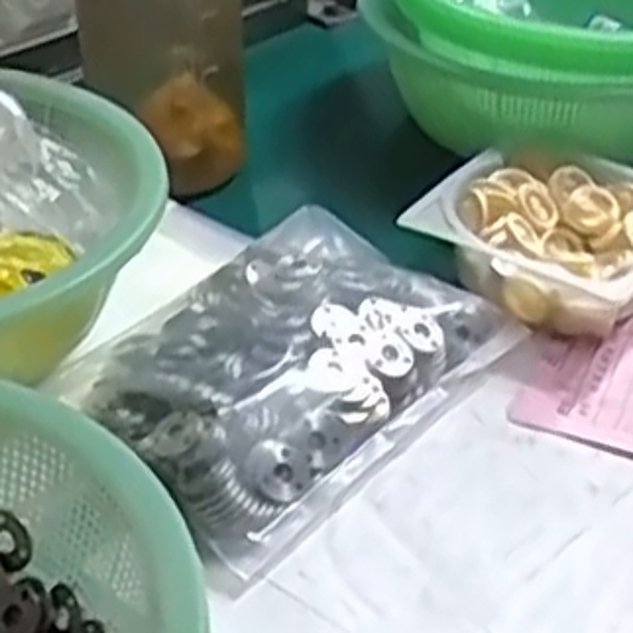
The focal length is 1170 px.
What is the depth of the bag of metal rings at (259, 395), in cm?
39.8
